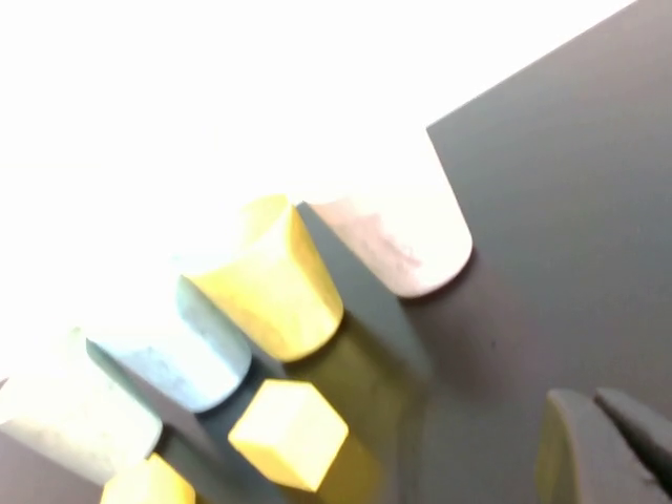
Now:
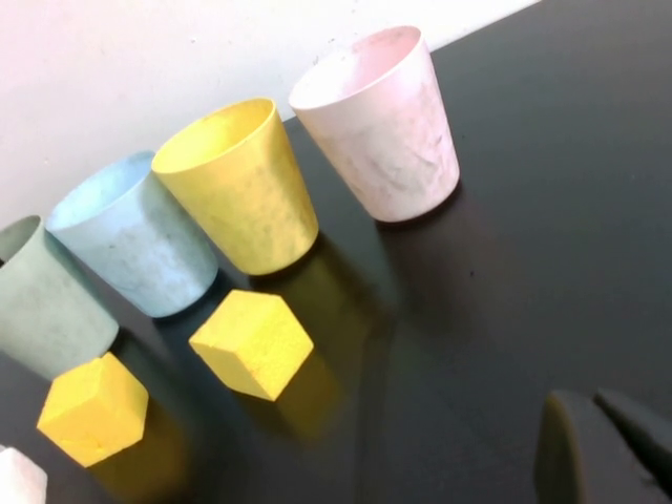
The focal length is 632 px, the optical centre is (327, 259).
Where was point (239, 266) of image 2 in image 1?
[271, 353]
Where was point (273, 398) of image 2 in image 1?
[314, 489]
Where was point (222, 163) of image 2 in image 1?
[244, 261]
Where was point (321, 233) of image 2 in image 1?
[347, 311]
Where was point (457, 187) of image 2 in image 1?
[472, 254]
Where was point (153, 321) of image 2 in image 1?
[195, 415]
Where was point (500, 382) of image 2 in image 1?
[533, 453]
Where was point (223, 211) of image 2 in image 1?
[250, 304]
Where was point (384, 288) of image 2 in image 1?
[412, 363]
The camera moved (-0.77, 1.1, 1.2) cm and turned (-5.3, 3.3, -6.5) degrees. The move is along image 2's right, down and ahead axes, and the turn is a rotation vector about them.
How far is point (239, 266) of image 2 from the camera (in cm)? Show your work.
Same point in image 1: (271, 353)
Lens distortion: small
With the camera's turn undone = (271, 353) rotated by (5.3, -3.3, 6.5) degrees = (228, 285)
Shift in y = 285 - 266 = 19 px
Pixels from centre = 285 - 259 = 26 px
Depth = (focal length * move down - pixels from centre * move ahead) / shift = (632 * 1.1 - 26 * 1.2) / 19 = (695.2 - 31.2) / 19 = 664 / 19 = 34.9 cm
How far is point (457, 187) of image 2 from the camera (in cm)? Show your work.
Same point in image 1: (472, 254)
Lens distortion: small
With the camera's turn undone = (472, 254) rotated by (5.3, -3.3, 6.5) degrees = (438, 210)
Shift in y = 210 - 187 = 23 px
Pixels from centre = 210 - 259 = -49 px
Depth = (focal length * move down - pixels from centre * move ahead) / shift = (632 * 1.1 - (-49) * 1.2) / 23 = (695.2 - (-58.8)) / 23 = 754 / 23 = 32.8 cm
